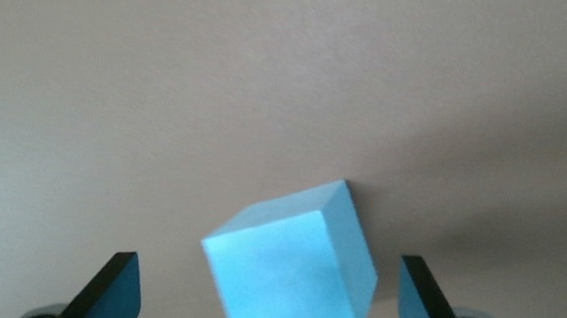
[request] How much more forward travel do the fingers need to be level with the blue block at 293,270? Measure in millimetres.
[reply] 29 millimetres
